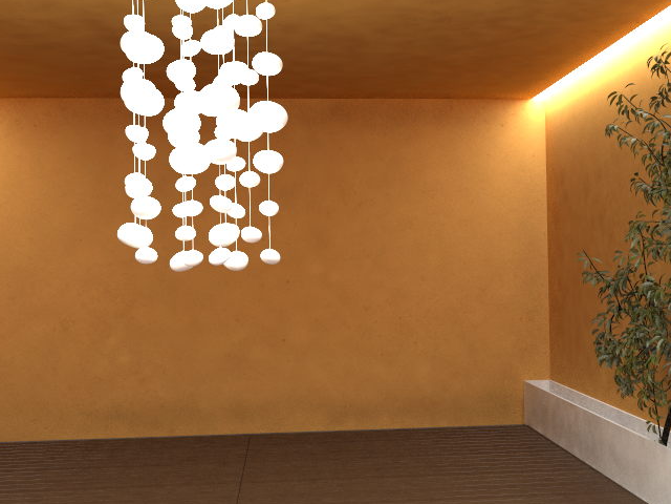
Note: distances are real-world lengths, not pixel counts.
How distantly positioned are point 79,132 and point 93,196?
580 millimetres

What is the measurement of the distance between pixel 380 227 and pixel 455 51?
224 centimetres

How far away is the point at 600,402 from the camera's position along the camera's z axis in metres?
7.10

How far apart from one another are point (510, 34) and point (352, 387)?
3.67m

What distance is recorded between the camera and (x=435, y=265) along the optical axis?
27.8 feet

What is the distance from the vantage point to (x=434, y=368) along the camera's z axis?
27.8 feet

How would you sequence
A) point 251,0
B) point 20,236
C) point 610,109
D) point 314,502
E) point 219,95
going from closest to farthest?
point 219,95 < point 251,0 < point 314,502 < point 610,109 < point 20,236

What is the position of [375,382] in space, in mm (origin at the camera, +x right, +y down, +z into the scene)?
(368, 1184, 8432)

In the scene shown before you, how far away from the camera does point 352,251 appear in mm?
8437

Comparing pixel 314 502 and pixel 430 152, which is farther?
pixel 430 152

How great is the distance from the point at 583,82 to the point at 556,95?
29.8 inches

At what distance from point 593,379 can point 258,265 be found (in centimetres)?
308

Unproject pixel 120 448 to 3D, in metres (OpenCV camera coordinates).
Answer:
(-1.77, 1.61, 7.73)

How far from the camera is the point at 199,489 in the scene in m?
6.24

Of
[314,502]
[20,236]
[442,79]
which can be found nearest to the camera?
[314,502]

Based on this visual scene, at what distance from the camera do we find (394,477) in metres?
6.45

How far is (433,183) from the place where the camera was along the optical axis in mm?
8491

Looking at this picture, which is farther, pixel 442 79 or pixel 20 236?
pixel 20 236

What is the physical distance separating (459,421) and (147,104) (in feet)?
19.0

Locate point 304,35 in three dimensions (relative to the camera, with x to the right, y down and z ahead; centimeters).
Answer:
(-20, -142, 611)

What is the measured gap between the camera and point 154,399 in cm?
832

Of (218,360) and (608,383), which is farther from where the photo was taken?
(218,360)

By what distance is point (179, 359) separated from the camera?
8.34 m
